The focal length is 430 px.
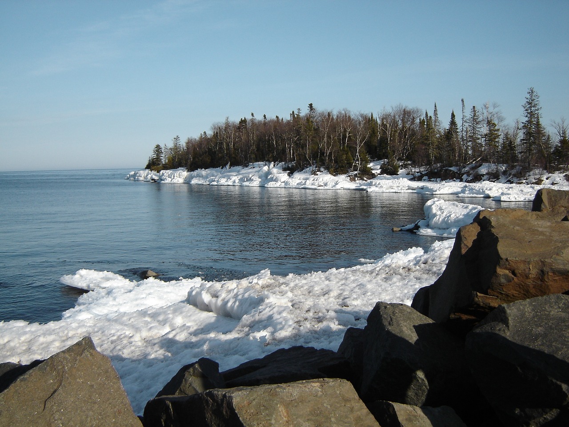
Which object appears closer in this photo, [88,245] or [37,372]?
[37,372]

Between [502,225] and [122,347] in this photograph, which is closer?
[502,225]

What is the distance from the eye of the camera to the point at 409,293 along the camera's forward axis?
449 inches

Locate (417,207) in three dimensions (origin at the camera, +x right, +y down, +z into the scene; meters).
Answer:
(12.96, -0.59, 42.22)

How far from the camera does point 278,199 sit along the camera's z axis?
53.9m

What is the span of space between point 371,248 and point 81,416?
20.1 metres

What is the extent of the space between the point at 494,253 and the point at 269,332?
4.89 meters

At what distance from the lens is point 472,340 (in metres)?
4.45

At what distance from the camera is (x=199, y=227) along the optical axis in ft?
105

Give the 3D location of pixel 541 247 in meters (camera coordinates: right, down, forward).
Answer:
(3.17, 0.41, 5.33)

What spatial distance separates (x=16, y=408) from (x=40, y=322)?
10.1m

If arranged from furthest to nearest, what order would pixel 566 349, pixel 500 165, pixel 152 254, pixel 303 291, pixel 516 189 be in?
pixel 500 165
pixel 516 189
pixel 152 254
pixel 303 291
pixel 566 349

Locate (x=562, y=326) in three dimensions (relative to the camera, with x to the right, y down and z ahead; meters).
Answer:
(2.73, 1.11, 4.24)

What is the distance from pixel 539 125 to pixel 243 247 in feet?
234

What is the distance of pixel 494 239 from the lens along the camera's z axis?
5.58 meters

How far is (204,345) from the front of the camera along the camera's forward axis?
8.47 m

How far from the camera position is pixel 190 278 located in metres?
17.8

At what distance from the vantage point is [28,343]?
9.71m

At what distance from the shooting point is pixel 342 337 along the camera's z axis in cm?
825

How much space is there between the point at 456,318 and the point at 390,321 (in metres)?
0.91

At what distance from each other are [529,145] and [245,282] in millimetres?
74431

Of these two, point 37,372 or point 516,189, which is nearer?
point 37,372

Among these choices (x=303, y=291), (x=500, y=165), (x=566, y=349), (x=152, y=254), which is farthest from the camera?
(x=500, y=165)
